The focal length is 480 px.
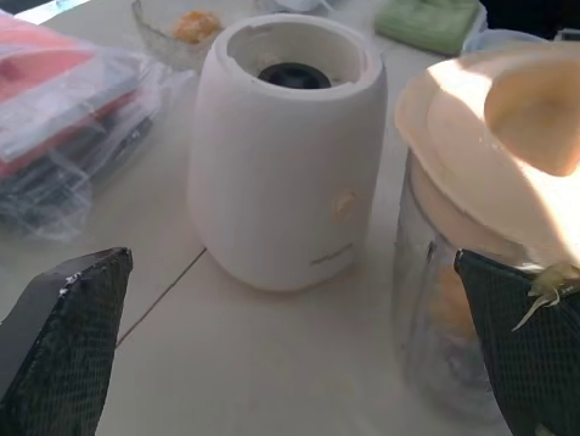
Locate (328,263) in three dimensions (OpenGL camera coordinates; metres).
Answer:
(0.026, -0.032, -0.337)

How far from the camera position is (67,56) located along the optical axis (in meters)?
0.412

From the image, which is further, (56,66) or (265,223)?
(56,66)

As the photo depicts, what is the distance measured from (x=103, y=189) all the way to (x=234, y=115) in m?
0.194

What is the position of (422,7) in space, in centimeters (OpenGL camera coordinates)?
(17.6, 28.2, -66.2)

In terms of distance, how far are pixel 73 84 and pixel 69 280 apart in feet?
1.194

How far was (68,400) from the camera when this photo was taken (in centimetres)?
6.5

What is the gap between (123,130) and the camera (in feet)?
1.291

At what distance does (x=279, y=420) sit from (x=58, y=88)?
30.6 centimetres

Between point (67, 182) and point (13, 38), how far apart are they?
0.192 meters

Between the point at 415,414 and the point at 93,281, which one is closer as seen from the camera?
the point at 93,281

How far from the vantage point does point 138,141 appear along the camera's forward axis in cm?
41.5

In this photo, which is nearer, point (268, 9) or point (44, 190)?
point (44, 190)

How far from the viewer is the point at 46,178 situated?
0.339m

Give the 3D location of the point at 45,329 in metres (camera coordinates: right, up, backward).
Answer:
(-0.033, -0.015, -0.061)

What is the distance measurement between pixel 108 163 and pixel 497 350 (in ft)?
1.179

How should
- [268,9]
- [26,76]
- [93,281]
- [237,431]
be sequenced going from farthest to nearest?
1. [268,9]
2. [26,76]
3. [237,431]
4. [93,281]

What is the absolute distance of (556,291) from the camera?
0.074 metres

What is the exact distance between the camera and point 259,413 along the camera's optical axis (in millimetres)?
289

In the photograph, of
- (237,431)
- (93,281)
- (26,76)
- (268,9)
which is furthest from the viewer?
(268,9)

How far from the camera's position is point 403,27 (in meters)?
0.632

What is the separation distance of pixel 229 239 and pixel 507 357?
24.7 centimetres

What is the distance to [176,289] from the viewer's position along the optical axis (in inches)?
13.62
